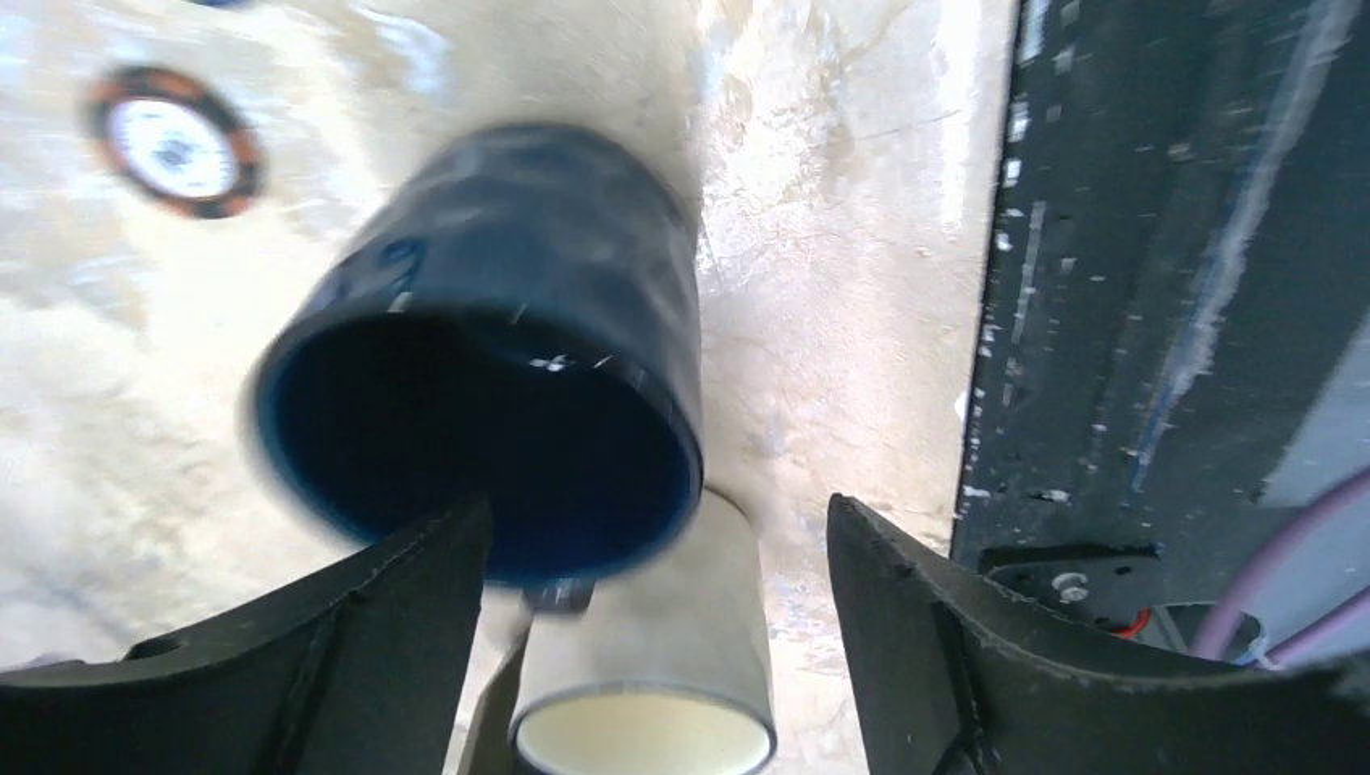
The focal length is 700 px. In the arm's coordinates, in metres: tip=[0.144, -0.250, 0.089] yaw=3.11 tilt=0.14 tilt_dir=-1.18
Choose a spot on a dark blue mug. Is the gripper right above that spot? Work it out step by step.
Dark blue mug: at (503, 372)
Where the gripper would land: (659, 498)
Error right in the image: about -0.055 m
Error up in the image: about -0.021 m, after correcting for the viewing angle (in raw pixels, the point is above the landing spot)
Image right, in the arm's axes = (cos(yaw), sin(yaw)) = (cos(3.11), sin(3.11)) = (-1.000, 0.032)
Image up, in the arm's axes = (-sin(yaw), cos(yaw)) = (-0.032, -1.000)
Move = error right * image right + error up * image up = -0.055 * (-1.000, 0.032) + (-0.021) * (-0.032, -1.000) = (0.056, 0.019) m
New position = tip + move = (0.144, -0.250) + (0.056, 0.019) = (0.200, -0.231) m
Length of the move = sqrt(0.056^2 + 0.019^2) = 0.059 m
Lined up (within 0.02 m)? 0.059 >= 0.02, so no
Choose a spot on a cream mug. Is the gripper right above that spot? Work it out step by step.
Cream mug: at (647, 680)
Where the gripper would land: (659, 498)
Error right in the image: about -0.006 m
Error up in the image: about -0.079 m
Image right, in the arm's axes = (cos(yaw), sin(yaw)) = (cos(3.11), sin(3.11)) = (-1.000, 0.032)
Image up, in the arm's axes = (-sin(yaw), cos(yaw)) = (-0.032, -1.000)
Move = error right * image right + error up * image up = -0.006 * (-1.000, 0.032) + (-0.079) * (-0.032, -1.000) = (0.009, 0.079) m
New position = tip + move = (0.144, -0.250) + (0.009, 0.079) = (0.153, -0.171) m
Length of the move = sqrt(0.009^2 + 0.079^2) = 0.080 m
Lined up (within 0.02 m)? 0.080 >= 0.02, so no
